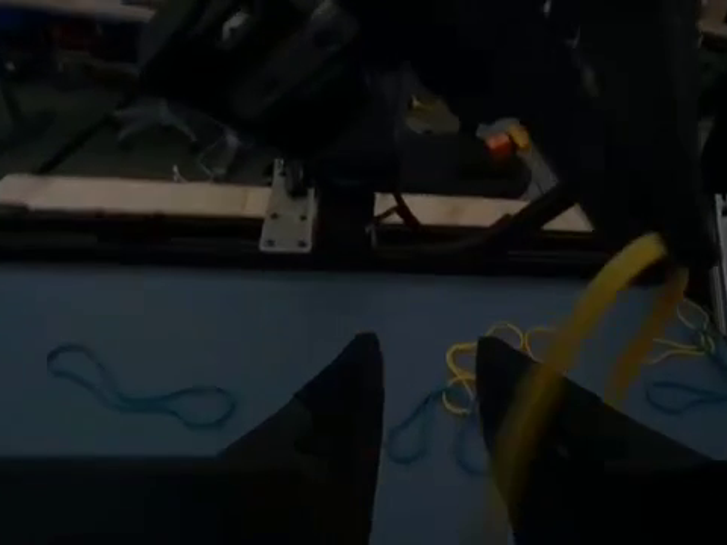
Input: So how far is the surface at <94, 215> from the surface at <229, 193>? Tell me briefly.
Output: Around 150 mm, point to point.
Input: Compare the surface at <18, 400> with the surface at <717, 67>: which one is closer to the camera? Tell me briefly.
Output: The surface at <18, 400> is closest.
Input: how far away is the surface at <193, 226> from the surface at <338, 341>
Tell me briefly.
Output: It's about 214 mm.
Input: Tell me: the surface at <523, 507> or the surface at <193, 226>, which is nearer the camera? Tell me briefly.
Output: The nearer one is the surface at <523, 507>.
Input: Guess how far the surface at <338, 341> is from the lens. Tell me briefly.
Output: That's 405 mm.
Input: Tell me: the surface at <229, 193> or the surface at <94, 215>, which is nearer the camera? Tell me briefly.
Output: The surface at <94, 215> is nearer the lens.
